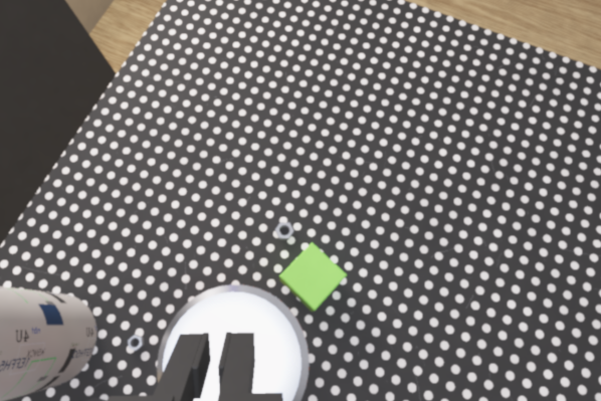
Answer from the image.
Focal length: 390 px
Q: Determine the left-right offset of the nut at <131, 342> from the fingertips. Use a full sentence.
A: Lining my fingers up with the nut at <131, 342> takes a sideways move of 86 mm to the left.
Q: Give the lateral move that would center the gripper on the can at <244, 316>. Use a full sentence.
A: The left/right displacement of the can at <244, 316> relative to the tool tip is 7 mm to the right.
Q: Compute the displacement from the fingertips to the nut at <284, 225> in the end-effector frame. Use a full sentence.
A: Your fingertips get to the nut at <284, 225> if you move the hand 29 mm to the right, 1 mm up and 160 mm forward.
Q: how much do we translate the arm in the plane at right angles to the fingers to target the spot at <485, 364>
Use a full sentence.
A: Pointing the fingers straight at the spot at <485, 364> calls for a shift of 177 mm to the right and 91 mm down.
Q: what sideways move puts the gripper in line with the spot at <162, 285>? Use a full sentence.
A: The sideways correction needed to align the end effector with the spot at <162, 285> is 67 mm to the left.
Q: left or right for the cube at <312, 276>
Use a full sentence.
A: In this image, the cube at <312, 276> sits on the gripper's right.
